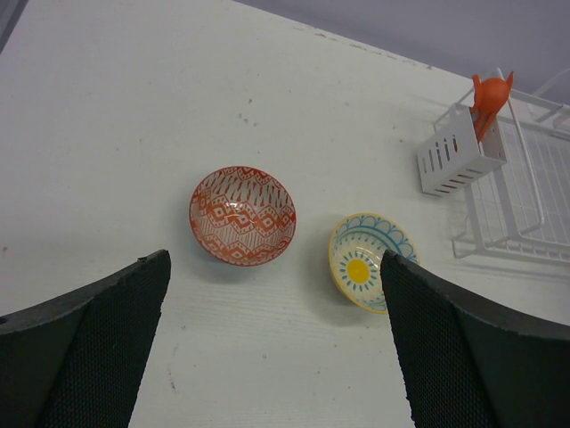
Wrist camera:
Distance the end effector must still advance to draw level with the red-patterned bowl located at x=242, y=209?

Close to 8.2 inches.

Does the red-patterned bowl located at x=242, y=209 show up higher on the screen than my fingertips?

Yes.

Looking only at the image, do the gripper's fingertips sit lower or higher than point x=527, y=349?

The gripper's fingertips are higher in the image.

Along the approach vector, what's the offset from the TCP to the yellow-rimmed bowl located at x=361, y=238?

Close to 7.9 inches.

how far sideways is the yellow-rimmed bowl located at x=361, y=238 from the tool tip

My estimate is 4.0 inches right.

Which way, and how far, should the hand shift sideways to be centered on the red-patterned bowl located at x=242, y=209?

About 1.9 inches left.

